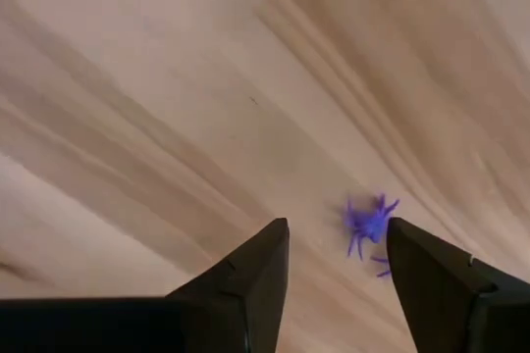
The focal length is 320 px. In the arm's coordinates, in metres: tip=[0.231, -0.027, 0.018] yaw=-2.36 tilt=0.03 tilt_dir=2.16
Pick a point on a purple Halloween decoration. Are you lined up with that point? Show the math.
Purple Halloween decoration: pixel (366, 224)
Spot straight below the gripper: (337, 195)
Error right in the image ≈ 0.013 m
Error up in the image ≈ -0.014 m
Image right, in the arm's axes = (cos(yaw), sin(yaw)) = (cos(-2.36), sin(-2.36)) = (-0.710, -0.704)
Image up, in the arm's axes = (-sin(yaw), cos(yaw)) = (0.704, -0.710)
Move = error right × image right + error up × image up = 0.013 × (-0.710, -0.704) + (-0.014) × (0.704, -0.710) = (-0.019, 0.001) m
Goal = tip + move = (0.231, -0.027) + (-0.019, 0.001) = (0.212, -0.026) m
Distance to move = √((-0.019)² + 0.001²) = 0.019 m
Lined up (within 0.02 m)? 0.019 < 0.02, so yes
